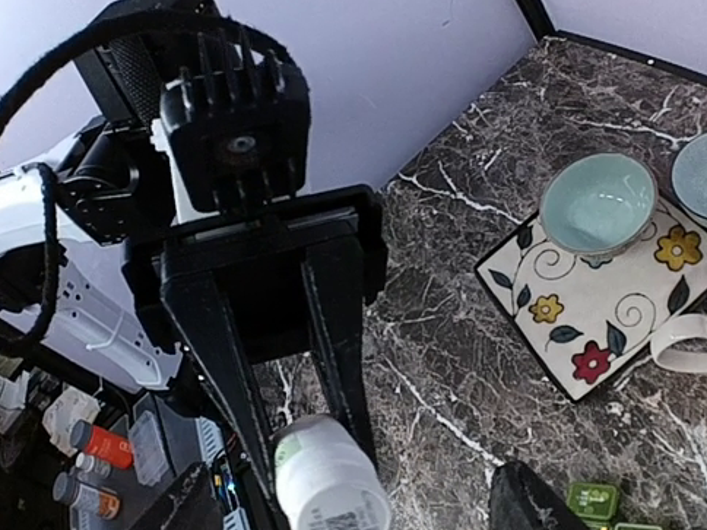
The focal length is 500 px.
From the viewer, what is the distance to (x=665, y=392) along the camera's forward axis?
1.204 ft

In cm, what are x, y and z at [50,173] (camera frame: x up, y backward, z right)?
(5.5, -27.1, -19.0)

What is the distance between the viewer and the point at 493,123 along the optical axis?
0.69 m

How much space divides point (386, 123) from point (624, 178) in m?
0.42

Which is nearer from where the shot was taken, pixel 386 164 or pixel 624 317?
pixel 624 317

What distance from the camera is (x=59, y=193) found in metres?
0.26

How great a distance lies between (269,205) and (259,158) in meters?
0.06

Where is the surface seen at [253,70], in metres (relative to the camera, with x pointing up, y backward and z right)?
(0.043, -0.104, -0.022)

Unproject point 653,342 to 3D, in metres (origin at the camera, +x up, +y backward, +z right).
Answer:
(-0.057, -0.304, 0.209)

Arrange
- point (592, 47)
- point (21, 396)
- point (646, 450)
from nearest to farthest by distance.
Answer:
point (646, 450) → point (592, 47) → point (21, 396)

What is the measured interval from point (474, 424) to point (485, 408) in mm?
20

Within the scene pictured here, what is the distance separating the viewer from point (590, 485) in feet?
1.14

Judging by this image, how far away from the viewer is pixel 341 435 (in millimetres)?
141

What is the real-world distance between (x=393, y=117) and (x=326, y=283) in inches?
25.62

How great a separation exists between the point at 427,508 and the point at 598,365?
0.691 feet

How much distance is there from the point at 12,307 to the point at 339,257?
0.40 meters

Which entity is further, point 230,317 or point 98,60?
point 98,60

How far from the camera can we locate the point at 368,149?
78.0cm

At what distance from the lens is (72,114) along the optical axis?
58.9cm

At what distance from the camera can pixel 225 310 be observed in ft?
0.52

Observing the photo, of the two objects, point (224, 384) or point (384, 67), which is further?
point (384, 67)

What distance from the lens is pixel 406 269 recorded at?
25.30 inches

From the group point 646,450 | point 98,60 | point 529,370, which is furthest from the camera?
point 529,370
